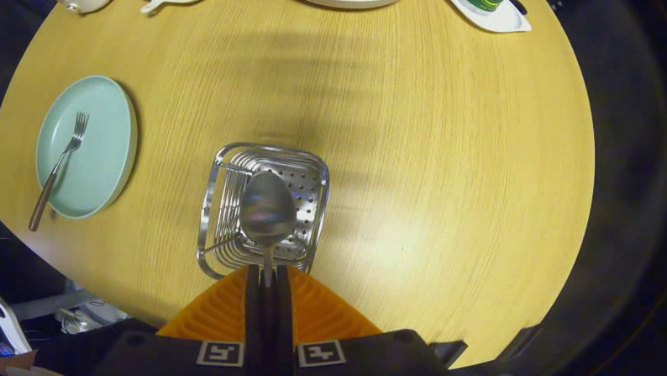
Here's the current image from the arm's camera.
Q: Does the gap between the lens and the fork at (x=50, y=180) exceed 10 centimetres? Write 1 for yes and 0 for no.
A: 1
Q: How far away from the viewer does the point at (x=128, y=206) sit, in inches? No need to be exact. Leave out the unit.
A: 10
